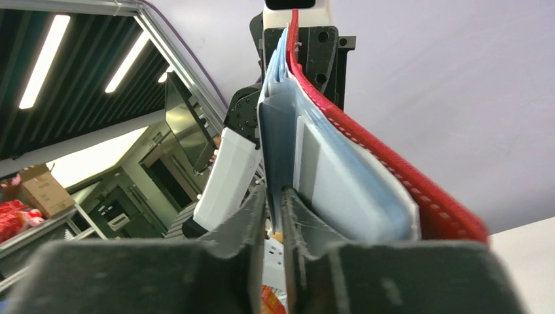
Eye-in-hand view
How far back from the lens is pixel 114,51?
around 110.4 in

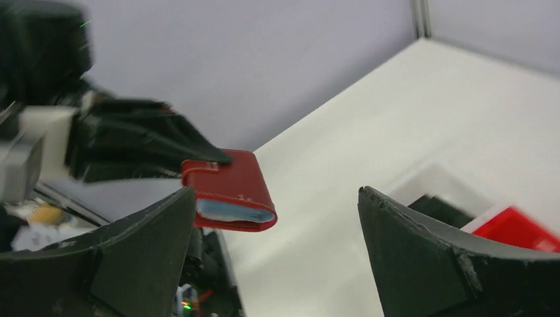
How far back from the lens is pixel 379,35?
around 29.8 in

